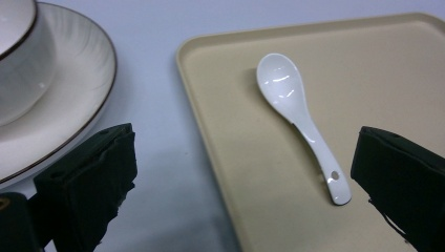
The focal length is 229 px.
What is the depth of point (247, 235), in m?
0.146
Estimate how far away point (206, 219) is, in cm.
15.0
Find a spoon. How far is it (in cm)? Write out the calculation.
Pixel: (299, 115)
Edges: (266, 55), (341, 205)
Span in pixels = sqrt((341 - 266)^2 + (205 - 55)^2) = 168 px
True span ≈ 13.7 cm
Distance from the camera = focal length * true span / span in pixels = 229 * 13.7 / 168 = 18.7 cm
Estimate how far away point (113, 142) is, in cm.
7.6
